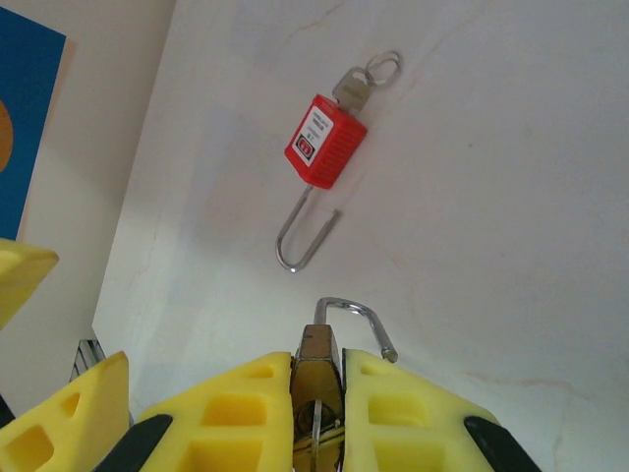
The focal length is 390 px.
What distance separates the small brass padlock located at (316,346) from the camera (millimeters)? 92 mm or so.
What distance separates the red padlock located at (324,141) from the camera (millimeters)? 226 mm or so.
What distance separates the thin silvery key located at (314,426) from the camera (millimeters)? 82 mm or so.
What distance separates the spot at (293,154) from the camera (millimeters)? 248 mm or so.
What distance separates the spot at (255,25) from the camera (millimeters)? 379 mm or so.
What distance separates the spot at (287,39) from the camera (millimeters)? 325 mm or so.
